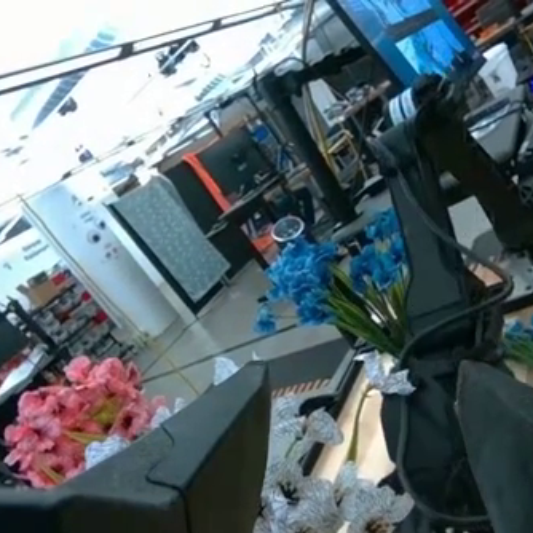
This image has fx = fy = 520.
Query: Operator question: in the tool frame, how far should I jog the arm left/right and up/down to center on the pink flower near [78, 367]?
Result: left 22.0 centimeters, then down 16.0 centimeters
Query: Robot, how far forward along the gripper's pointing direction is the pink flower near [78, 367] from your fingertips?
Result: 30.2 centimeters
